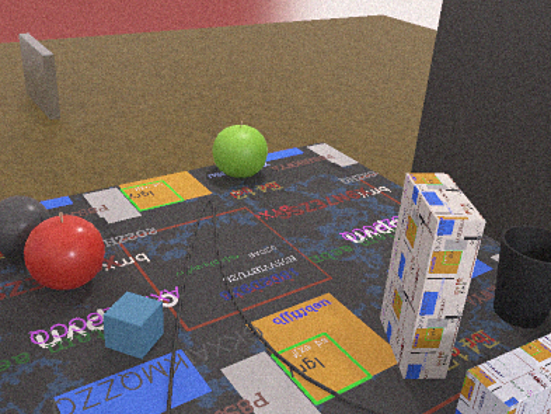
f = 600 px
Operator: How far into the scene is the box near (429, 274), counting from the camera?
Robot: 0.484 m
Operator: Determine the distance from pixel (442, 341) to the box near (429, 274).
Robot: 0.075 m
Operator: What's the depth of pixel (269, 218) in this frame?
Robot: 0.777 m
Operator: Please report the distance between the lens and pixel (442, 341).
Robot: 0.520 m
